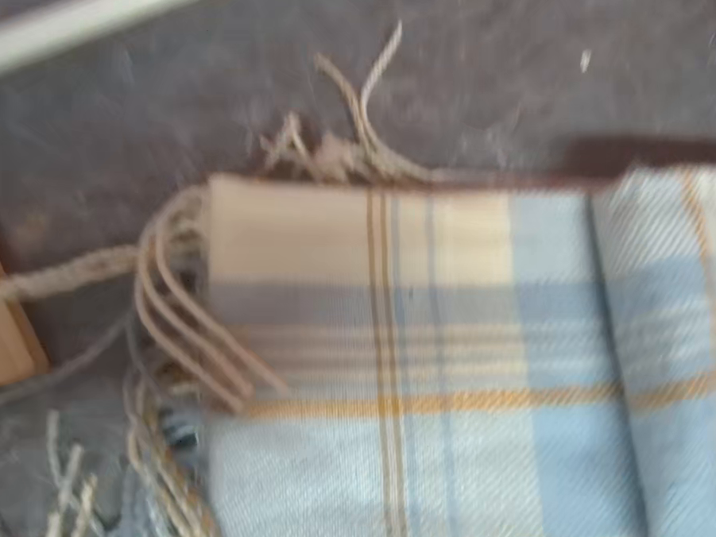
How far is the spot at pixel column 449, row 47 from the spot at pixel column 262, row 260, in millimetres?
~142 millimetres.
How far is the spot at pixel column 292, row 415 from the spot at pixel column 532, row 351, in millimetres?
~105 millimetres.
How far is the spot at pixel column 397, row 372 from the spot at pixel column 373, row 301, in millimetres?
~29 millimetres.
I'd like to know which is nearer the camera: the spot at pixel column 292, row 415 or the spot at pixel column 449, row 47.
The spot at pixel column 292, row 415.
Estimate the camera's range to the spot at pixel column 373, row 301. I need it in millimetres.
~221 millimetres.
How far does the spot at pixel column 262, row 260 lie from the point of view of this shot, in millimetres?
~219 millimetres.
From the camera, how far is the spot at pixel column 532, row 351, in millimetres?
~226 millimetres.
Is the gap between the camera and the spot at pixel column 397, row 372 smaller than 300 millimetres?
Yes.
